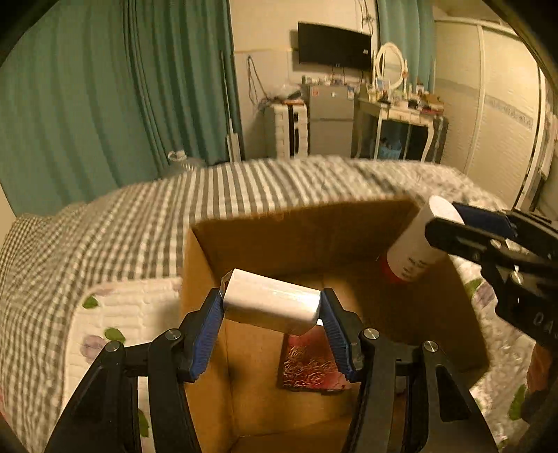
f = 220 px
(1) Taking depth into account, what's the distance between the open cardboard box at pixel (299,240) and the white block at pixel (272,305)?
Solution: roughly 105 millimeters
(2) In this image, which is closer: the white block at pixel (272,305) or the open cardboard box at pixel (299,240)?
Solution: the white block
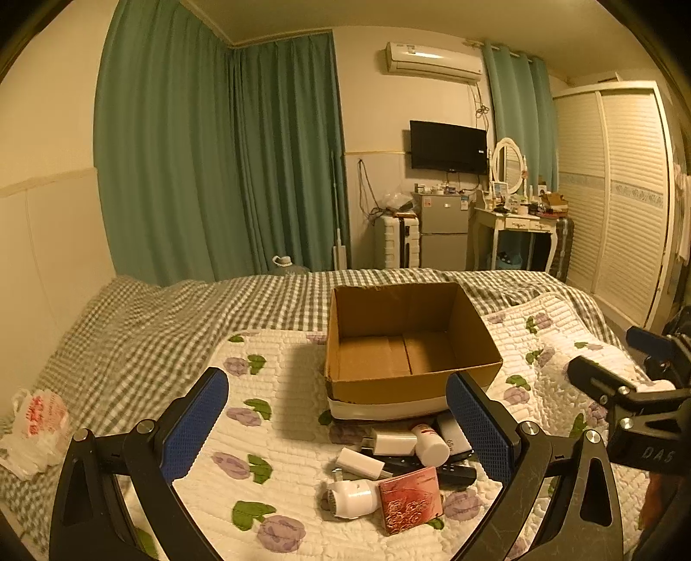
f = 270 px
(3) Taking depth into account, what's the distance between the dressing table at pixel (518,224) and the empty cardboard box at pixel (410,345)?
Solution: roughly 1934 millimeters
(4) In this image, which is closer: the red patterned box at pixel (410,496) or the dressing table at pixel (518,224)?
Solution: the red patterned box
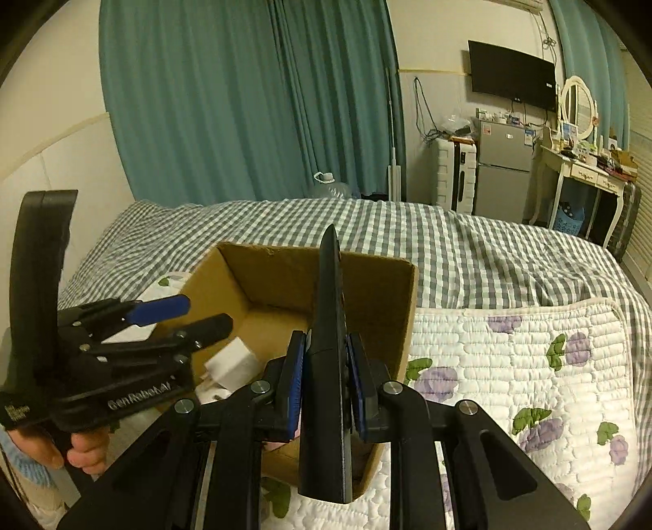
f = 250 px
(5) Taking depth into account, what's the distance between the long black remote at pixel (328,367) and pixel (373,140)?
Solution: roughly 2130 millimeters
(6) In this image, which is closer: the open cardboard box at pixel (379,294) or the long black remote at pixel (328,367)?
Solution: the long black remote
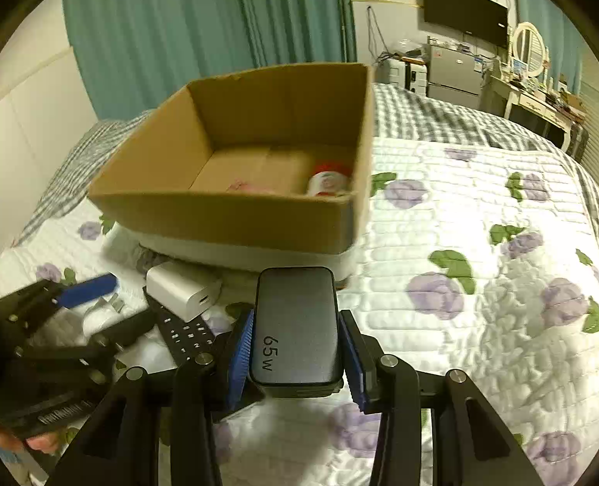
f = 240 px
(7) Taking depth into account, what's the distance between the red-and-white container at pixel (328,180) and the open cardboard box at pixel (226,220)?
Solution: roughly 81 millimeters
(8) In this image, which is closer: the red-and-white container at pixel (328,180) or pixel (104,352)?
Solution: pixel (104,352)
